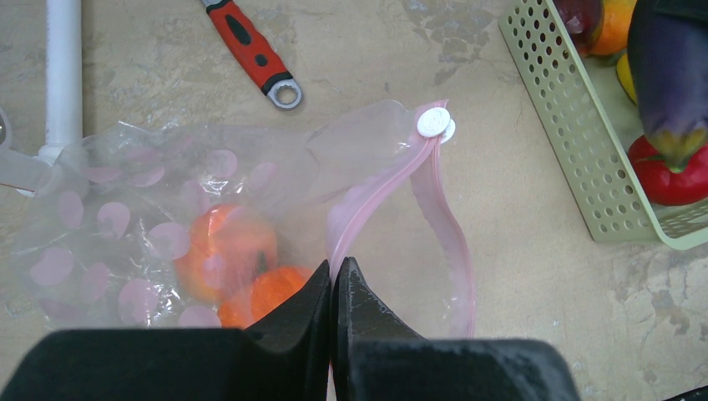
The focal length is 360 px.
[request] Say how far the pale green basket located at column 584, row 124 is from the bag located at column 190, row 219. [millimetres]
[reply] Estimated: 362 millimetres.
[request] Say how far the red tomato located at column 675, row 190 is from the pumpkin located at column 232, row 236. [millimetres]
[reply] Estimated: 399 millimetres.
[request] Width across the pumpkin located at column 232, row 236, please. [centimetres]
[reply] Around 8.0 centimetres across.
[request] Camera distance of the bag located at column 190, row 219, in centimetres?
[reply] About 29.8 centimetres from the camera.
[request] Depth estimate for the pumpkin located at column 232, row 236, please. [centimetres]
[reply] 28.0 centimetres, roughly.
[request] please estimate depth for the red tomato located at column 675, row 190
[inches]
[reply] It's 13.0 inches away.
